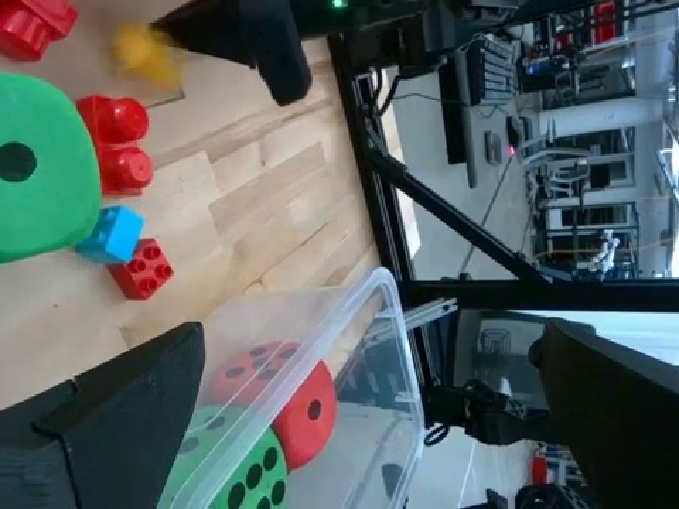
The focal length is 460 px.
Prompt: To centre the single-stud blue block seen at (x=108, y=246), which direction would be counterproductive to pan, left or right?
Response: right

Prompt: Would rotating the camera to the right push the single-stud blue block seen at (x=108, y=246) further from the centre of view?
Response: yes

